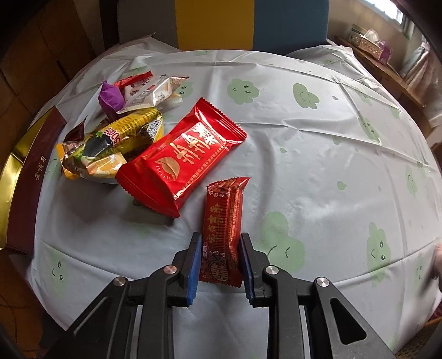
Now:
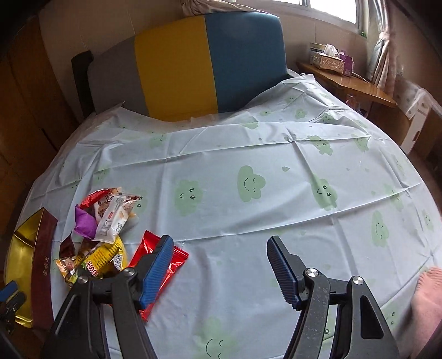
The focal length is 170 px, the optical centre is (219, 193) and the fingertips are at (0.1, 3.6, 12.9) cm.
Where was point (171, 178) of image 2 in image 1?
[222, 76]
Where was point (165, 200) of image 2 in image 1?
[216, 90]
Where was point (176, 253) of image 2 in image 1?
[232, 130]
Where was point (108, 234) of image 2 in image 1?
[147, 99]
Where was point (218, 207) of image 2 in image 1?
[276, 104]
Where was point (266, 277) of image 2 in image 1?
[332, 178]
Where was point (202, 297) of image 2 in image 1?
[263, 184]
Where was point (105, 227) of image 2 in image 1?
[141, 96]
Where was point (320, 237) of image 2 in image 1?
[370, 160]
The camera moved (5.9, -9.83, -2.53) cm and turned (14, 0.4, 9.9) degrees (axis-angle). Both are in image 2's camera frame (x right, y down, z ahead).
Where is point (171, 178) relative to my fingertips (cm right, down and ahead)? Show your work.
Match in image 1: (222, 76)
Lens distortion: too large to triangulate
Depth: about 28.5 cm
Right of the camera: about -8.2 cm
Down from the camera: about -2.6 cm
Offset = (right, down, depth) - fingertips = (-8.2, -2.6, 28.5) - (0.1, 3.6, 12.9) = (-8.3, -6.2, 15.6) cm
If I closed now, would that point be between the fingertips? no
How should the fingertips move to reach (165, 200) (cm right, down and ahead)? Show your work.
Match in image 1: (216, 90)
Lens distortion: too large to triangulate
Depth: about 25.9 cm
Right of the camera: about -8.6 cm
Down from the camera: about 1.2 cm
Offset = (right, down, depth) - fingertips = (-8.6, 1.2, 25.9) - (0.1, 3.6, 12.9) = (-8.7, -2.4, 13.0) cm
If I closed now, would that point be between the fingertips? no
